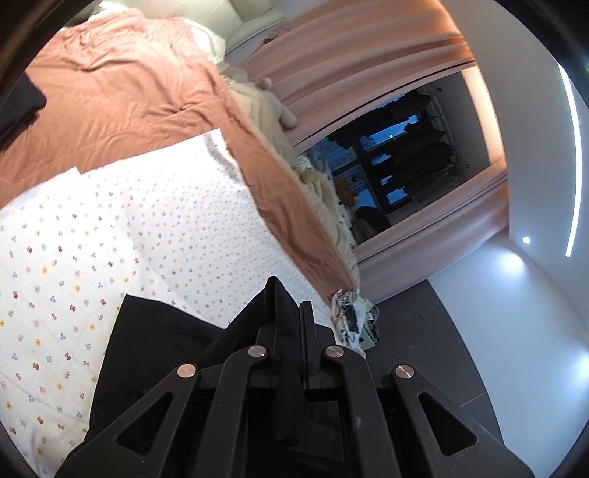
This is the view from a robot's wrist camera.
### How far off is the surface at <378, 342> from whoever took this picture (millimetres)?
approximately 1695mm

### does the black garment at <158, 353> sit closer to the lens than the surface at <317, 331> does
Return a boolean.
false

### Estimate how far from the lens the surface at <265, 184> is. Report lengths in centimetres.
approximately 74.7cm

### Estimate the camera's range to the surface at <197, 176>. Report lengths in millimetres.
approximately 518mm

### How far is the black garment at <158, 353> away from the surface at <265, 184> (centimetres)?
approximately 63.7cm

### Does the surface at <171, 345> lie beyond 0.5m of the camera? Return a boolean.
false

